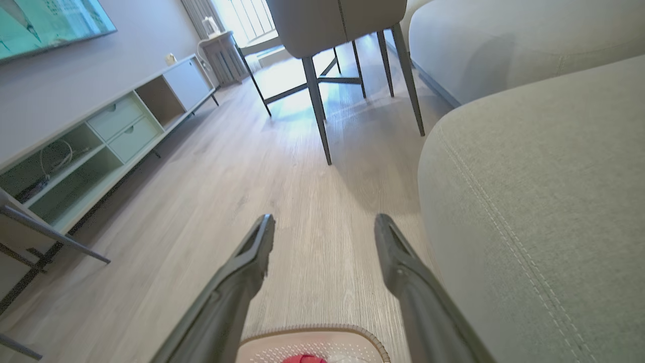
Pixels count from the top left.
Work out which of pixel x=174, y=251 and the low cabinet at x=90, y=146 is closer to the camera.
pixel x=174, y=251
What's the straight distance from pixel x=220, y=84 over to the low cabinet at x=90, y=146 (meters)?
2.118 meters
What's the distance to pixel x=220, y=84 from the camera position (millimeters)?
3223 millimeters
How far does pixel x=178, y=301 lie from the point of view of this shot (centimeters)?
75.4 centimeters
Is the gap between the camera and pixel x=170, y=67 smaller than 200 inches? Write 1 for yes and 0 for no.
1
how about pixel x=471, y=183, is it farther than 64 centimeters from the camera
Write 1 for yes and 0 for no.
0
